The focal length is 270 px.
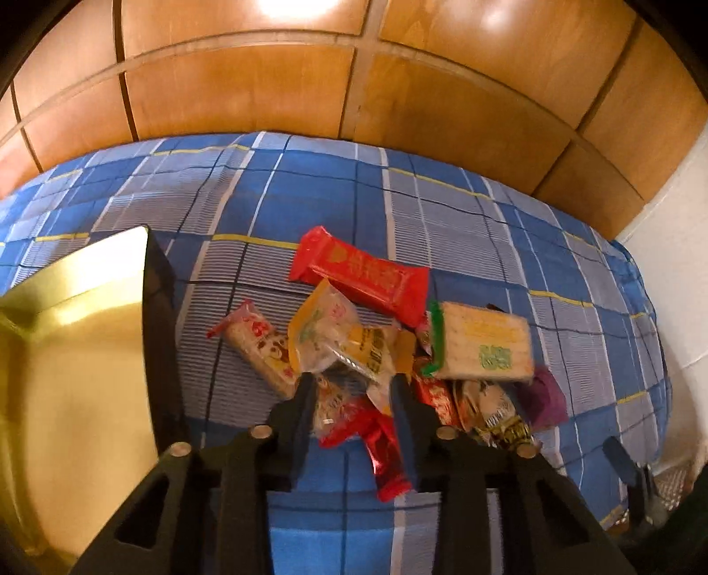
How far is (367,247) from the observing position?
0.251 meters

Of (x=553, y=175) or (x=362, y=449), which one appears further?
(x=553, y=175)

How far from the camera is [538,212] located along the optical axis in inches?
14.90

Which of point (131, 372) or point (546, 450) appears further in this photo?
point (546, 450)

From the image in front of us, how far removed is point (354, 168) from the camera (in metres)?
0.308

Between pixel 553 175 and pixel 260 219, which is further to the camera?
pixel 553 175

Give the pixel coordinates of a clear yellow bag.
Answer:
(331, 335)

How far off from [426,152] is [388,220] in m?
0.215

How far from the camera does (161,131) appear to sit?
0.304m

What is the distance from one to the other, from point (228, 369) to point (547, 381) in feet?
0.868

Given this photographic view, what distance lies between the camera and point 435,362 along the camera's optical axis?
0.164 m

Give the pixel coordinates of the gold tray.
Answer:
(67, 354)

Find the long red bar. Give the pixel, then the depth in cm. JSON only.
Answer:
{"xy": [363, 276], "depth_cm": 21.8}

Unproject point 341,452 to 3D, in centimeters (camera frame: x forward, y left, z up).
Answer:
(16.4, 0.7, -9.7)

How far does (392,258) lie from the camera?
25.3 cm

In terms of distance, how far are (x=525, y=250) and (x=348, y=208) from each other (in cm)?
24.8

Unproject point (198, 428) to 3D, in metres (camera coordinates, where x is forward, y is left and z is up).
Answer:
(0.149, 0.104, -0.081)

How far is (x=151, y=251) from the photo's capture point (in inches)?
5.94

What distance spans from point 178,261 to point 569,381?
1.393 feet

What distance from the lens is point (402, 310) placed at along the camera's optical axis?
0.714 feet
